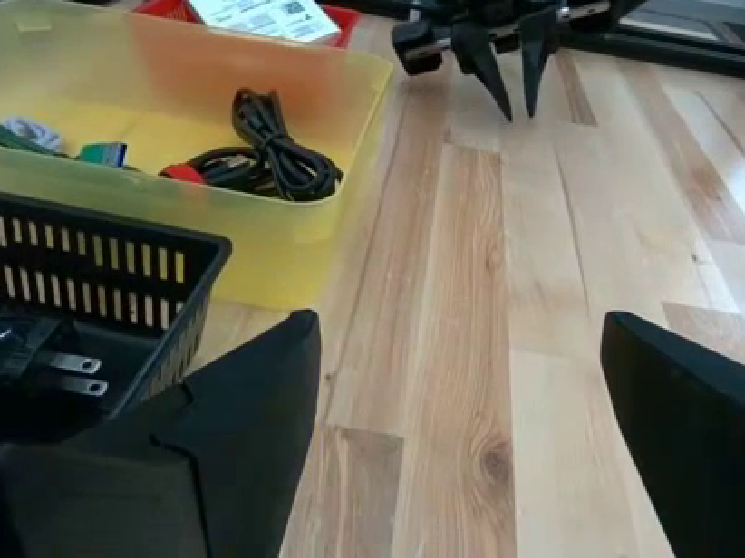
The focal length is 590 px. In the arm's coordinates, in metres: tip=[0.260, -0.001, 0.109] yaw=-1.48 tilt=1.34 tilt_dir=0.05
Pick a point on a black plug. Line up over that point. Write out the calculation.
Black plug: pixel (11, 352)
Spot straight below the gripper: below the image
Error right in the image: about -0.138 m
Error up in the image: about 0.065 m
Image right, in the arm's axes = (cos(yaw), sin(yaw)) = (cos(-1.48), sin(-1.48)) = (0.091, -0.996)
Image up, in the arm's axes = (-sin(yaw), cos(yaw)) = (0.996, 0.091)
Move = error right * image right + error up * image up = -0.138 * (0.091, -0.996) + 0.065 * (0.996, 0.091) = (0.052, 0.143) m
Target = tip + move = (0.260, -0.001) + (0.052, 0.143) = (0.312, 0.142) m
Length of the move = sqrt(0.052^2 + 0.143^2) = 0.152 m
Lined up before the move (within 0.02 m)? 0.152 >= 0.02, so no
